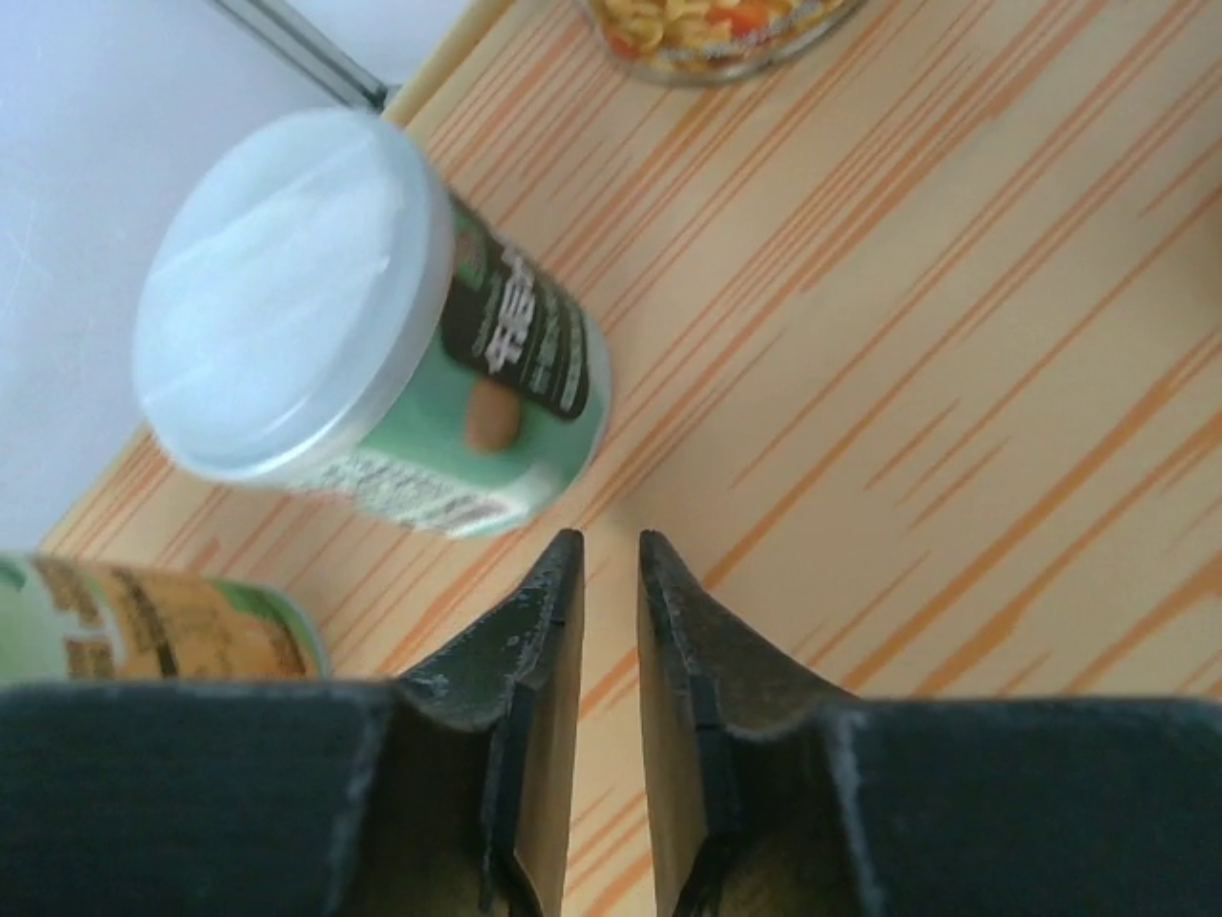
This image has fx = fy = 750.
How wide is the small can near column 346, row 342, so I know how far to open the claw in cm? Number only.
Answer:
6.1
So how far away from us is the small can near column 346, row 342 in this picture in cm? Number only.
Answer:
11.3
How long is the small can near column 346, row 342 in reality in cm? Number only.
Answer:
9.1
